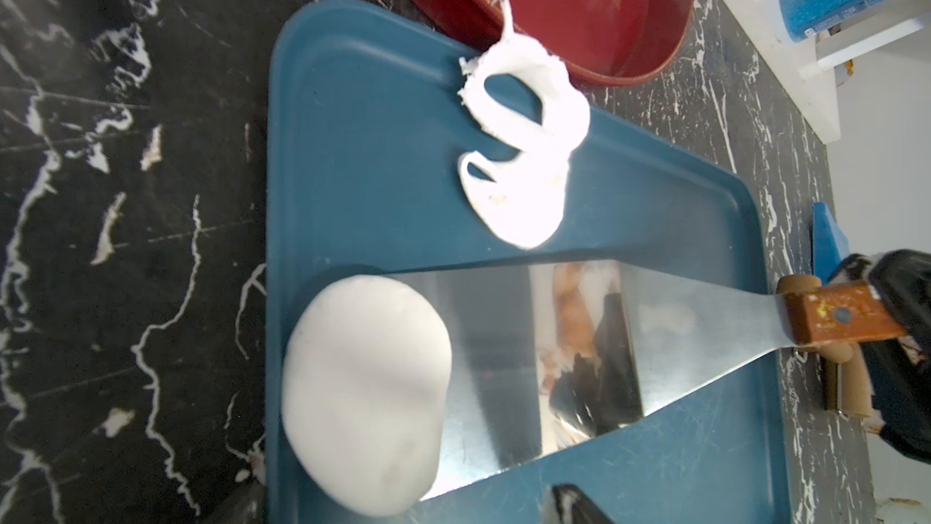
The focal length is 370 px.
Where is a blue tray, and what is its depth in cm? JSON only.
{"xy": [373, 128], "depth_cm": 13.4}
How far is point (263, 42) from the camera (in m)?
0.120
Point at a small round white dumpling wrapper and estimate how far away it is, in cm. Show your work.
Location: (369, 347)
Endpoints: (282, 383), (444, 405)
Apparent span = √((444 - 282)² + (405 - 383)²) = 163 px
True span ≈ 5.1 cm
Distance = focal length × true span / apparent span = 370 × 5.1 / 163 = 11.6 cm
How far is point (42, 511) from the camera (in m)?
0.085
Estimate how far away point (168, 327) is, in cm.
10.0
